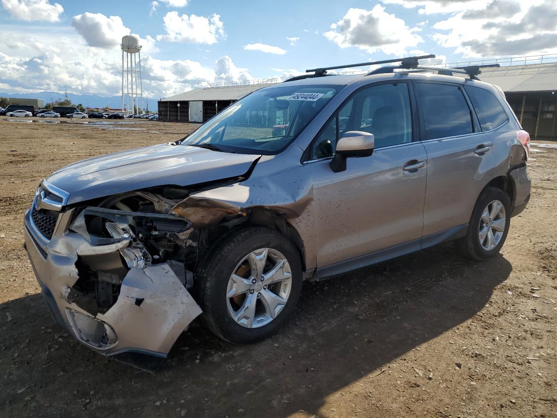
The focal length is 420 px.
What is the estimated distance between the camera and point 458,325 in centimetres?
345

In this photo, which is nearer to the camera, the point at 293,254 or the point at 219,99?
the point at 293,254

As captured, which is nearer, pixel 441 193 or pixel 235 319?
pixel 235 319

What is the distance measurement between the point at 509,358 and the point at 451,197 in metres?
1.64

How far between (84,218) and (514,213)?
4577 mm

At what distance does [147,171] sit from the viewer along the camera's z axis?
287cm

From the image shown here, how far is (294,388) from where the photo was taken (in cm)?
267

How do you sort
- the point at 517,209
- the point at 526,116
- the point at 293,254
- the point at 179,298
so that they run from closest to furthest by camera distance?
1. the point at 179,298
2. the point at 293,254
3. the point at 517,209
4. the point at 526,116

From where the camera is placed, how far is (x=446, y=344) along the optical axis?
318 cm

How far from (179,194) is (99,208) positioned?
19.7 inches

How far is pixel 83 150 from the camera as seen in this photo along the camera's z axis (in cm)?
1489

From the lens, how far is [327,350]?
10.1 feet

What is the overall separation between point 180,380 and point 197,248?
85cm

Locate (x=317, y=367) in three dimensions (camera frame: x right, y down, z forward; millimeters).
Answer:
(267, 1074, 2875)

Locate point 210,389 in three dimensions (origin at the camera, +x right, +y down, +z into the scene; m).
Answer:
(-0.42, 1.12, 2.64)

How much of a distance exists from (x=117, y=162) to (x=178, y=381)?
167cm

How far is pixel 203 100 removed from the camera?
6475 centimetres

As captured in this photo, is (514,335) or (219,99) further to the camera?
(219,99)

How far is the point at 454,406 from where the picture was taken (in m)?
2.53

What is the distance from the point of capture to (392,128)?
380cm

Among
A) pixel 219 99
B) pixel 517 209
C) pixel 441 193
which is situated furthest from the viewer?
pixel 219 99

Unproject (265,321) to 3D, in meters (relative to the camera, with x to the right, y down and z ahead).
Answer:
(-0.09, 0.83, 3.14)

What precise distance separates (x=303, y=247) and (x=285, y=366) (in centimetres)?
86
